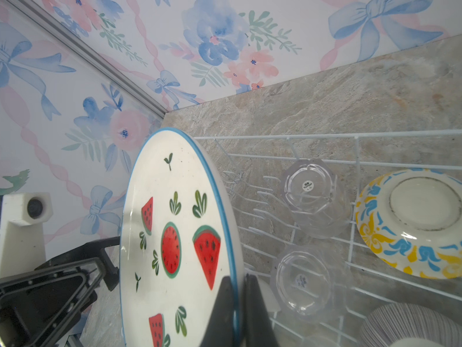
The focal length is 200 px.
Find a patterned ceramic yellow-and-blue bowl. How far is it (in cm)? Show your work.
Location: (425, 223)
Endpoints: (425, 169), (425, 277)
Apparent size = 277 − 169 = 108 px
Actual size ≈ 10.7 cm
Depth = focal length × actual size / apparent size = 200 × 10.7 / 108 = 19.8 cm
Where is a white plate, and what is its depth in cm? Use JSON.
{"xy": [170, 279], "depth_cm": 15.5}
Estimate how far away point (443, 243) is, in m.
0.183
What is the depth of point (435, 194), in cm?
19.2
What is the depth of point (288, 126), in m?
0.420
